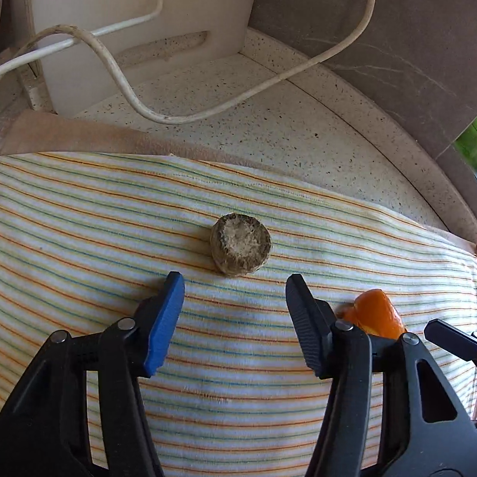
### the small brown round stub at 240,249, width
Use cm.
3.4 centimetres, roughly.

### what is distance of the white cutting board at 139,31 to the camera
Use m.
Somewhere near 0.169 metres.

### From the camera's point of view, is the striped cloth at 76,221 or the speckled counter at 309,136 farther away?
My answer is the speckled counter.

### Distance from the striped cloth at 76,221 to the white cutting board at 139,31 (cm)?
I get 19.2 centimetres.

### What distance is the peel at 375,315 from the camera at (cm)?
Depth: 11.1 centimetres.

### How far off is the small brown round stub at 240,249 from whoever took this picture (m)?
It's about 0.126 metres away.

